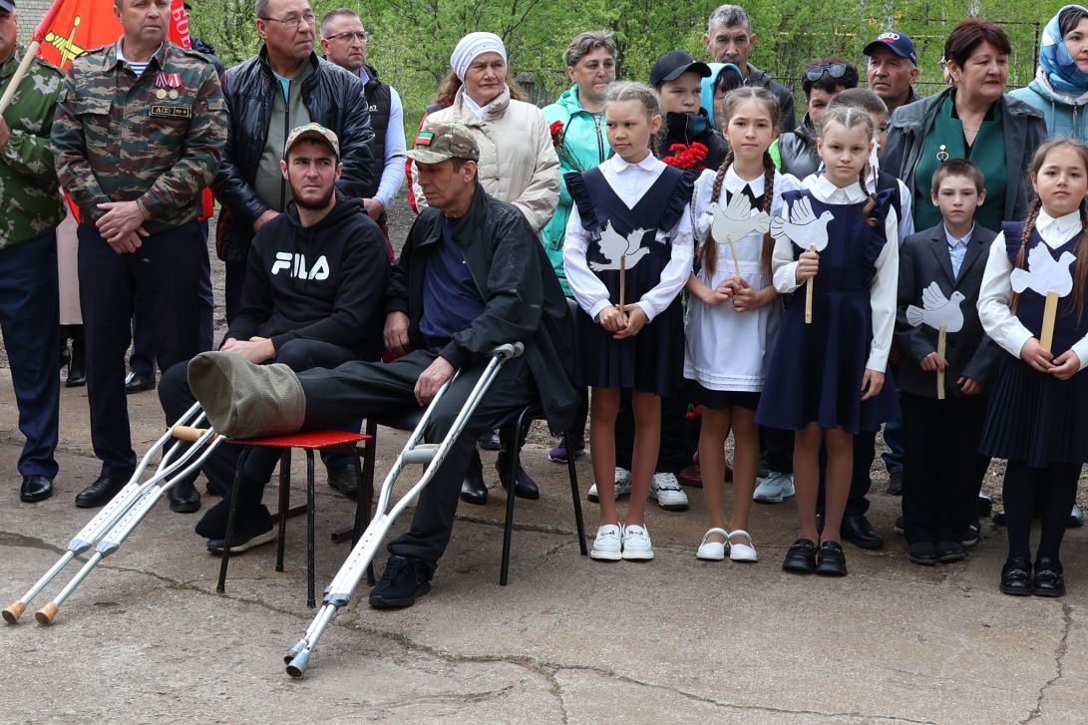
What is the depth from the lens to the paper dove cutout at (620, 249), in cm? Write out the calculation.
Edge pixels: (590, 265), (647, 231)
Physical size across the view ≈ 25.0 cm
Size in the image = √((647 − 590)² + (265 − 231)²) = 66 px
Focal length ≈ 1610 px
Distance from the camera = focal length × physical size ÷ size in the image = 1610 × 25.0 ÷ 66 = 609.8 cm
